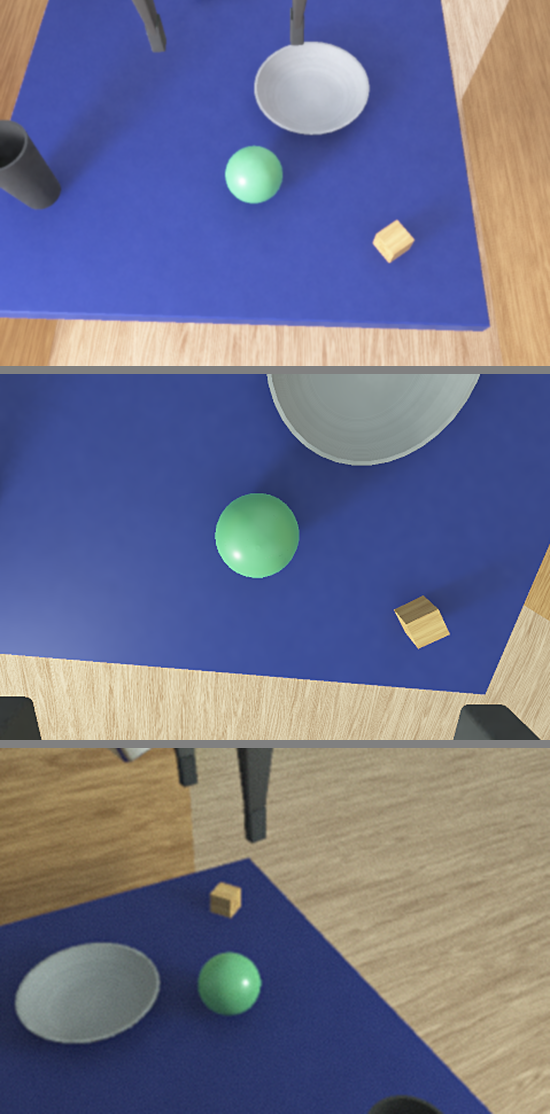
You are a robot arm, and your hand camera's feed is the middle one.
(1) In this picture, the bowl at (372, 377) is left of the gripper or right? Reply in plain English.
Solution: In the photo, the bowl at (372, 377) is found to the right of the gripper.
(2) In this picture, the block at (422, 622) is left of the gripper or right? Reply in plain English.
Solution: In the photo, the block at (422, 622) is found to the right of the gripper.
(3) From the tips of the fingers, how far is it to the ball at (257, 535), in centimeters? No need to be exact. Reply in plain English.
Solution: The separation between the fingertips and the ball at (257, 535) measures 18 cm.
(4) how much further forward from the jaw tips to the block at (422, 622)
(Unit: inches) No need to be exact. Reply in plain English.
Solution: Along the gripper's pointing direction, the block at (422, 622) lies ahead of the fingertips by 9 in.
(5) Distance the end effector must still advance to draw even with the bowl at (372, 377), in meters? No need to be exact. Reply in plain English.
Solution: The bowl at (372, 377) lies ahead of the gripper tips, along the gripper axis, by 0.24 m.
